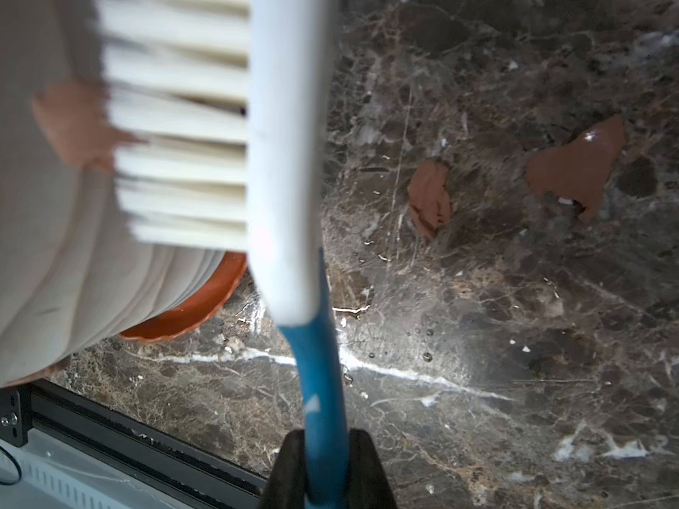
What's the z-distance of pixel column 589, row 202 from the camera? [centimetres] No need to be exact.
about 16 cm

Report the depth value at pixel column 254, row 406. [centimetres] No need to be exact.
about 23 cm

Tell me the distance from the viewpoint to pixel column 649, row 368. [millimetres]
about 167 mm

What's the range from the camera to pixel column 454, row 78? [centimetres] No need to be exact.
about 17 cm

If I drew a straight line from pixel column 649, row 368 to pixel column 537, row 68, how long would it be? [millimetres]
about 154 mm

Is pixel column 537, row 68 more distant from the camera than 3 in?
yep

